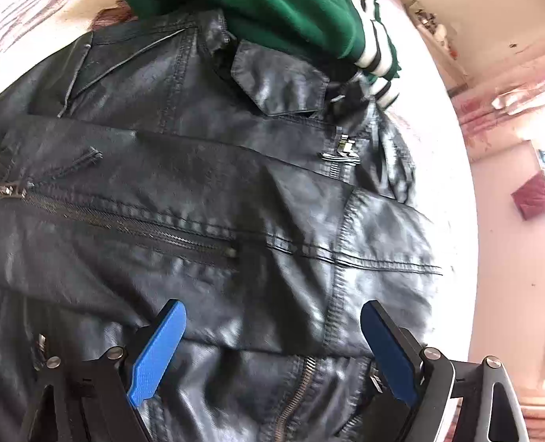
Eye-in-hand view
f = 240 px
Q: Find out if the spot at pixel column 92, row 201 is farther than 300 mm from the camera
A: No.
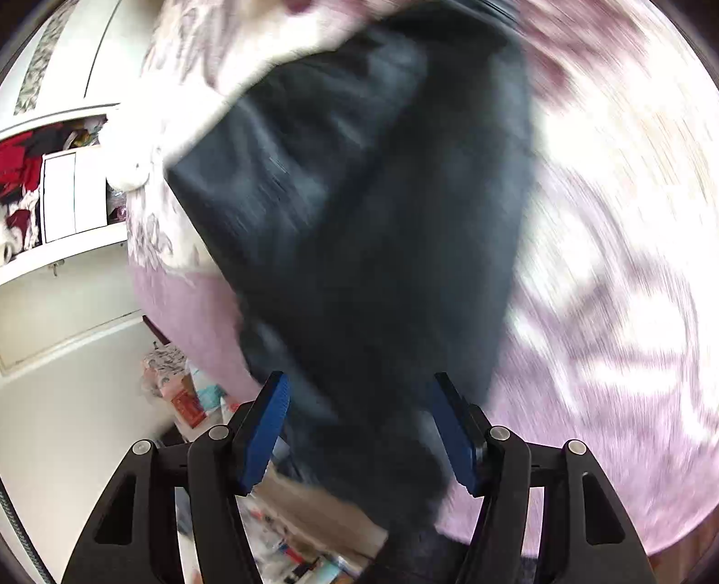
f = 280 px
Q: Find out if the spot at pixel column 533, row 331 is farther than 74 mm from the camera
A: Yes.
